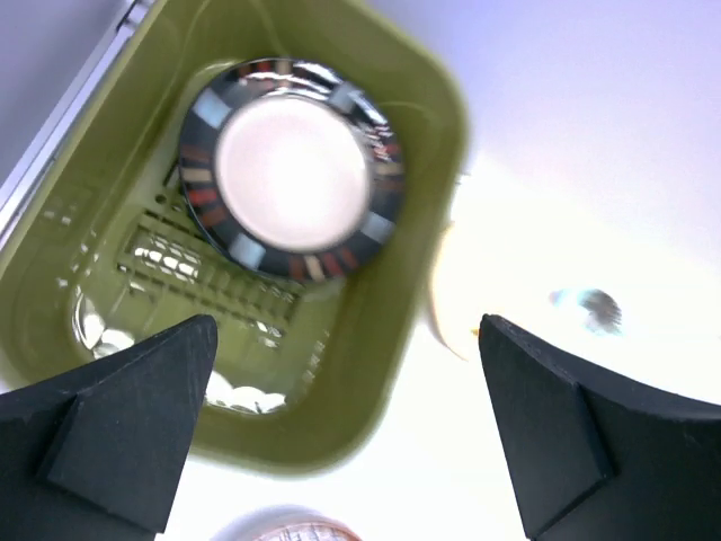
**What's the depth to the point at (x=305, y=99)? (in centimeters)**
Depth: 44 cm.

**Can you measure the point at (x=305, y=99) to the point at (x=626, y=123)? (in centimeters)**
Estimated: 32 cm.

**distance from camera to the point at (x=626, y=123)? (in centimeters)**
It's 43 cm away.

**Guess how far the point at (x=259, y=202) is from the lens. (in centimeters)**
It's about 42 cm away.

